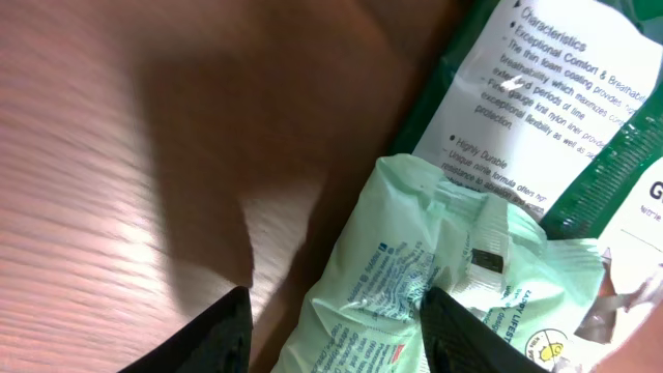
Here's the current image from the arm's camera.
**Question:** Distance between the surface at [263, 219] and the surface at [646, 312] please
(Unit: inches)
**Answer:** About 6.6 inches

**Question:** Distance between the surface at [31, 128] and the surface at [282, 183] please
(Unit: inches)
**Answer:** About 2.3 inches

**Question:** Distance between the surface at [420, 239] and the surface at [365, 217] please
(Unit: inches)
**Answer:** About 0.6 inches

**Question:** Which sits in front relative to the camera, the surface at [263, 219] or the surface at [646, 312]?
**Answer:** The surface at [263, 219]

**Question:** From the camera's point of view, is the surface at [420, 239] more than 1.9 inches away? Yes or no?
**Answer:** Yes

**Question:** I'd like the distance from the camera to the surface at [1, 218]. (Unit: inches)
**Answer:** About 3.2 inches

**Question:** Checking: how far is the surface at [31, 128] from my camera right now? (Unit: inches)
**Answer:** About 3.0 inches

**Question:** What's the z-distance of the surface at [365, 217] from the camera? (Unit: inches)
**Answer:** About 3.6 inches

